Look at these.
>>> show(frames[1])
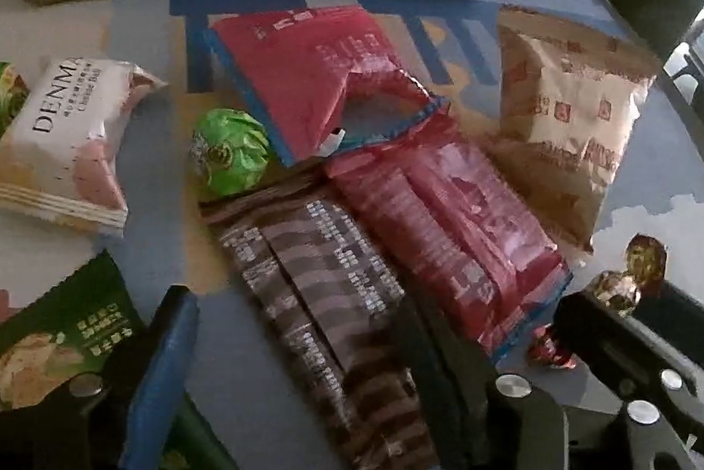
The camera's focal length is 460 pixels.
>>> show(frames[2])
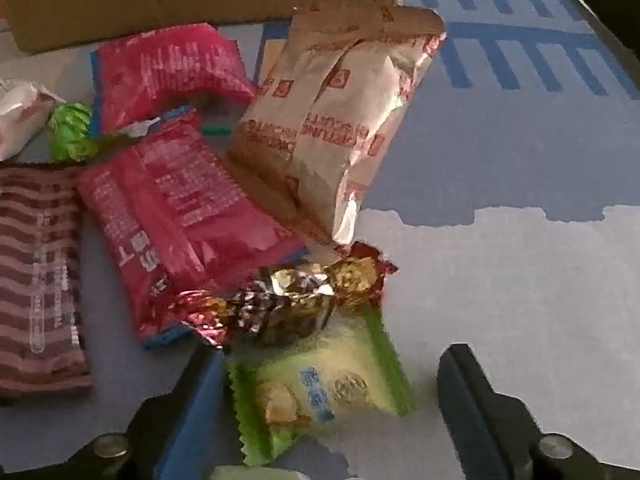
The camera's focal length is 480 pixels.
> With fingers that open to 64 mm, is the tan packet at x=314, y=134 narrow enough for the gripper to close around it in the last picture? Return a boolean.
True
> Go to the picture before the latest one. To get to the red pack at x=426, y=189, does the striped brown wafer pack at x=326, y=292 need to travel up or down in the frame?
Up
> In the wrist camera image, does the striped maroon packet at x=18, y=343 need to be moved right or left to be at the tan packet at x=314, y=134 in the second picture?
Right
